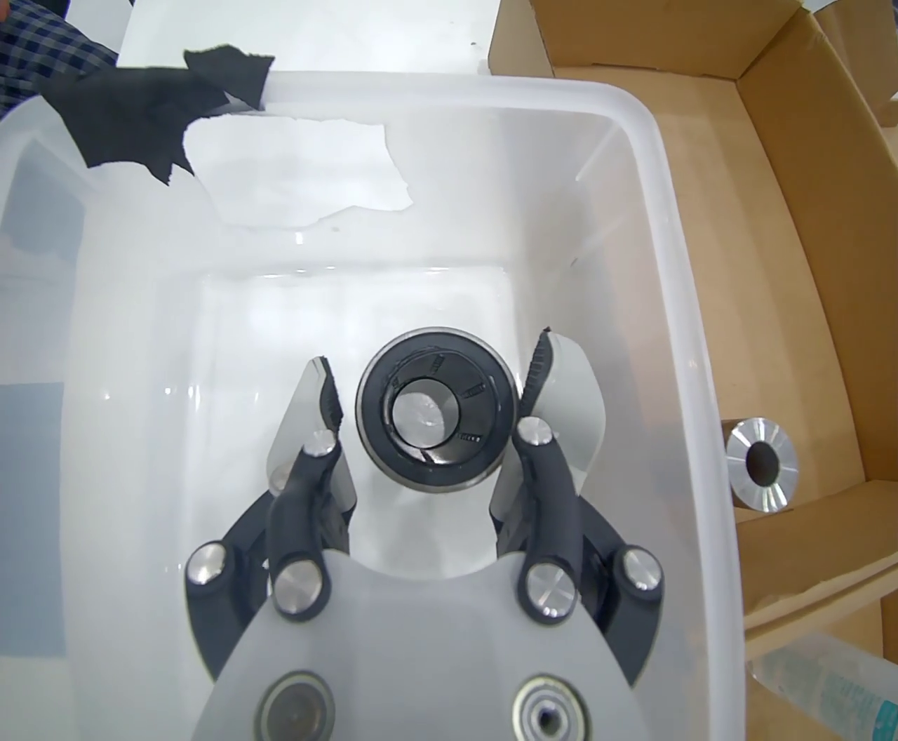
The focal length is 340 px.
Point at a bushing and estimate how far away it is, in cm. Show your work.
Position in the image: (762, 464)
Edge pixels: (757, 417), (768, 513)
Apparent span = sqrt((768 - 757)^2 + (513 - 417)^2) = 97 px
Physical span: about 3.8 cm
Distance = focal length * physical span / apparent span = 340 * 3.8 / 97 = 13.3 cm
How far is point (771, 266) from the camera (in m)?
0.201
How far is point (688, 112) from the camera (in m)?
0.221
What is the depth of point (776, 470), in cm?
12.6
